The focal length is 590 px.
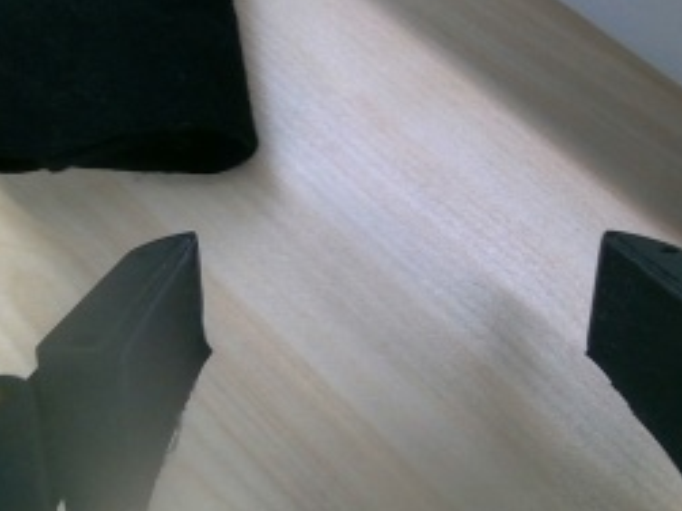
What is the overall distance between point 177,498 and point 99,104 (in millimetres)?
88

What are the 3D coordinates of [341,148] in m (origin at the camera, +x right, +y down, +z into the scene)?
(0.000, -0.027, 0.147)

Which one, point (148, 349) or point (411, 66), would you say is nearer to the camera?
point (148, 349)

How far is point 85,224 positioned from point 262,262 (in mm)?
47

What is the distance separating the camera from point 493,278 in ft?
0.45

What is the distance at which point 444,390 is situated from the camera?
0.443 feet

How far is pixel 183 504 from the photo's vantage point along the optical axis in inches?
5.30

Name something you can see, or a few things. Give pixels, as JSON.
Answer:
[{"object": "cloth", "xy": [42, 31]}]

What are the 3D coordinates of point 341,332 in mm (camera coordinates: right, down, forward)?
(0, 18, 139)

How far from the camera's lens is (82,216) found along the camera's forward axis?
0.489 ft

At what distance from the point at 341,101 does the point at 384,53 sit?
0.02 m

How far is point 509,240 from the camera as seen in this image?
0.459ft

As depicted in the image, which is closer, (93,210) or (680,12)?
(680,12)

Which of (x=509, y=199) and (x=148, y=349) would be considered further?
(x=509, y=199)

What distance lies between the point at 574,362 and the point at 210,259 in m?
0.09

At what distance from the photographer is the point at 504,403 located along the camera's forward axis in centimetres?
13.3

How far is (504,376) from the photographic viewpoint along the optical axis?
134mm

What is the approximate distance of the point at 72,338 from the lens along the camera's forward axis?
0.07 m
